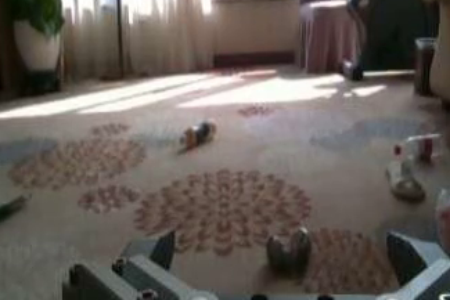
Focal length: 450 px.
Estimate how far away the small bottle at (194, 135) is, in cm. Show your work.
Real size ≈ 18.3 cm
Opposite edges: (180, 143), (214, 126)
Apparent size = sqrt((214 - 180)^2 + (143 - 126)^2) = 38 px
Distance = focal length * real size / apparent size = 450 * 18.3 / 38 = 216.7 cm
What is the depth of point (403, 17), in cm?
342.8
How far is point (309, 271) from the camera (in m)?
1.124
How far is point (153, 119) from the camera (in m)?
2.522
